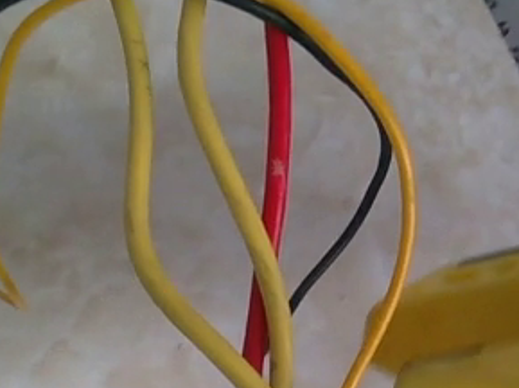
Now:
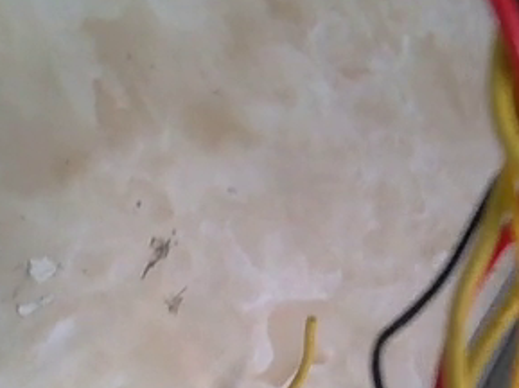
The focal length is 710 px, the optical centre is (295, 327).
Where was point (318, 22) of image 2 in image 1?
hidden
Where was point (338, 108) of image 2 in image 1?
out of view
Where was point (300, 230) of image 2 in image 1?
out of view
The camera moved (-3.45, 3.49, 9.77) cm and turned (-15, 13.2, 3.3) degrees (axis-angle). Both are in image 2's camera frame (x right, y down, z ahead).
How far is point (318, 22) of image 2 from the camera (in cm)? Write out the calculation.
Match in image 1: hidden, so can't triangulate
Depth ≈ 29.0 cm
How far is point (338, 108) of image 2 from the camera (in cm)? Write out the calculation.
Match in image 1: out of view, so can't triangulate
Depth ≈ 29.2 cm
